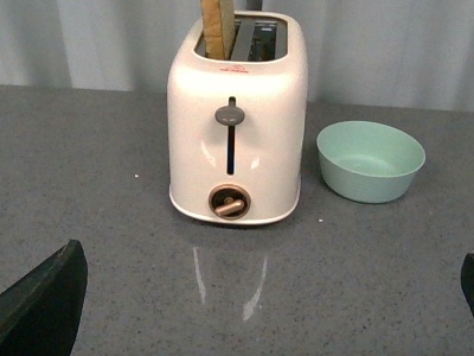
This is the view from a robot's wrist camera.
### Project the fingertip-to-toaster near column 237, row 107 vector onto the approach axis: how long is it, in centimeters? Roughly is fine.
28

